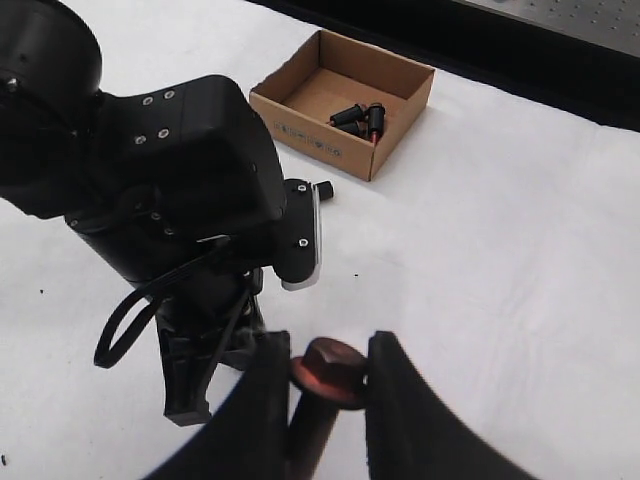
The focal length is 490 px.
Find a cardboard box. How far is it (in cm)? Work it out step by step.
Pixel: (309, 134)
Endpoints: (276, 70), (409, 129)
Apparent size = √((409 - 276)² + (129 - 70)²) = 145 px
True size ≈ 16.4 cm
Distance from the camera = focal length × true size / apparent size = 490 × 16.4 / 145 = 55.4 cm
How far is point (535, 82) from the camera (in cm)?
63.8
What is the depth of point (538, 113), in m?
0.59
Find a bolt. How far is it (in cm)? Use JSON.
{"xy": [328, 373], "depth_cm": 10.1}
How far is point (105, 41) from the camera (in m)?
0.64
